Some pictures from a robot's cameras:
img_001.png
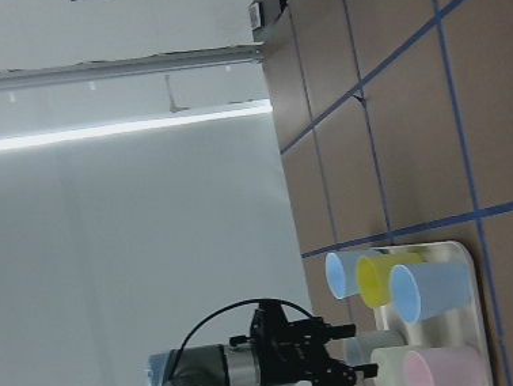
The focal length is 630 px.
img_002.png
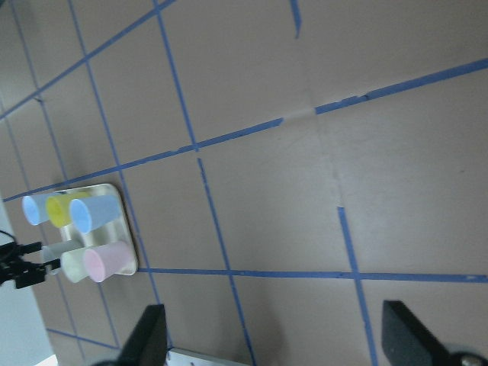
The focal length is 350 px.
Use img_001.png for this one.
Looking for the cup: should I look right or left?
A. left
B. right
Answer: B. right
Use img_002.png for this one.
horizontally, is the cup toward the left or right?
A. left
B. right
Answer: A. left
